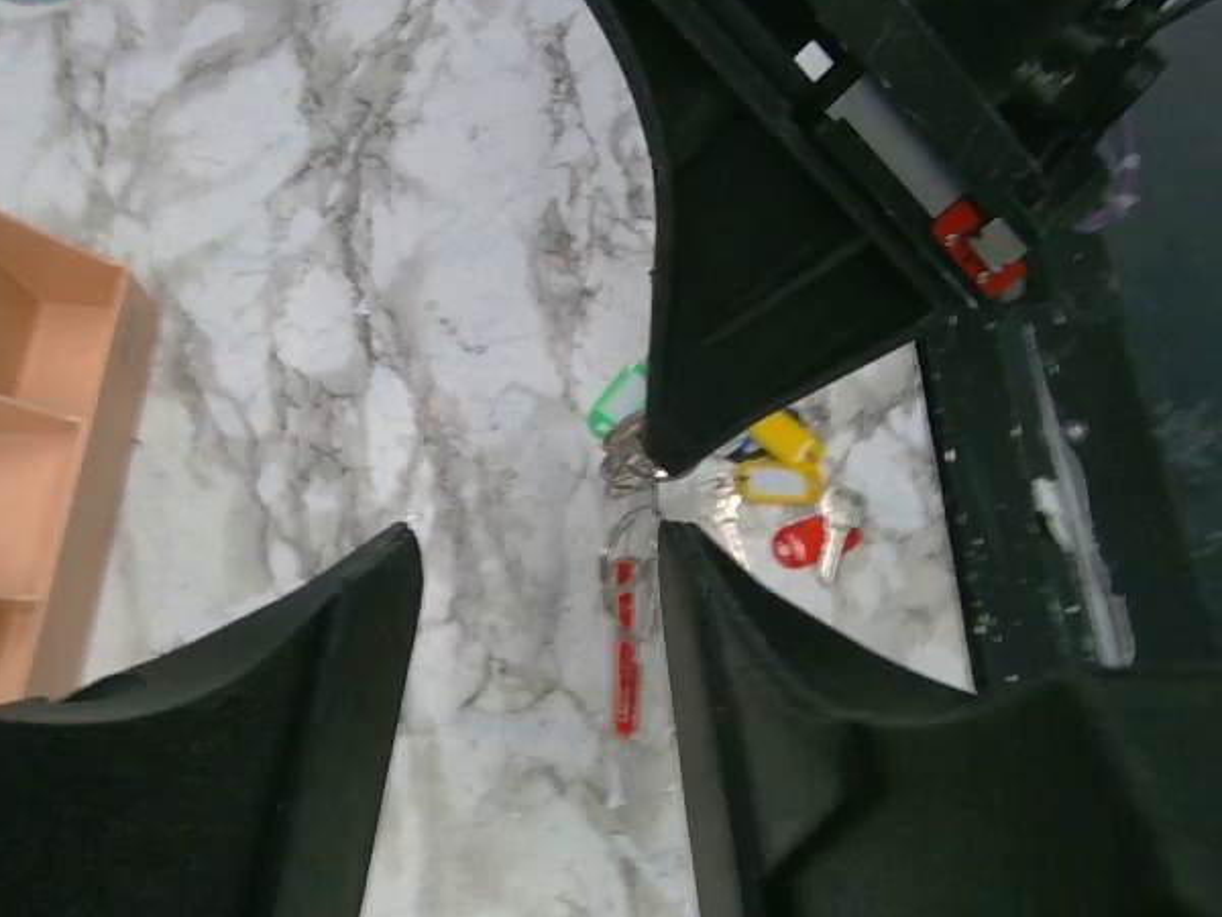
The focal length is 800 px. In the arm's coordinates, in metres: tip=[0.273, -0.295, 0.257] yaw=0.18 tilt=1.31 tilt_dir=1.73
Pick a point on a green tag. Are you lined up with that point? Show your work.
Green tag: at (626, 394)
Where the gripper would land if lowered vertically: (524, 699)
Offset right in the image ≈ 0.051 m
Offset up in the image ≈ 0.153 m
Image right, in the arm's axes = (cos(yaw), sin(yaw)) = (cos(0.18), sin(0.18)) = (0.984, 0.179)
Image up, in the arm's axes = (-sin(yaw), cos(yaw)) = (-0.179, 0.984)
Move = offset right · image right + offset up · image up = 0.051 · (0.984, 0.179) + 0.153 · (-0.179, 0.984) = (0.023, 0.160) m
Target = tip + move = (0.273, -0.295) + (0.023, 0.160) = (0.296, -0.135) m
Distance to move = √(0.023² + 0.160²) = 0.162 m
Lined up (within 0.02 m)? 0.162 ≥ 0.02, so no
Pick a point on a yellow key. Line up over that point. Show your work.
Yellow key: at (762, 479)
Where the gripper would land if lowered vertically: (524, 699)
Offset right in the image ≈ 0.120 m
Offset up in the image ≈ 0.107 m
Image right, in the arm's axes = (cos(yaw), sin(yaw)) = (cos(0.18), sin(0.18)) = (0.984, 0.179)
Image up, in the arm's axes = (-sin(yaw), cos(yaw)) = (-0.179, 0.984)
Move = offset right · image right + offset up · image up = 0.120 · (0.984, 0.179) + 0.107 · (-0.179, 0.984) = (0.099, 0.127) m
Target = tip + move = (0.273, -0.295) + (0.099, 0.127) = (0.372, -0.168) m
Distance to move = √(0.099² + 0.127²) = 0.161 m
Already lined up (within 0.02 m)? 0.161 ≥ 0.02, so no
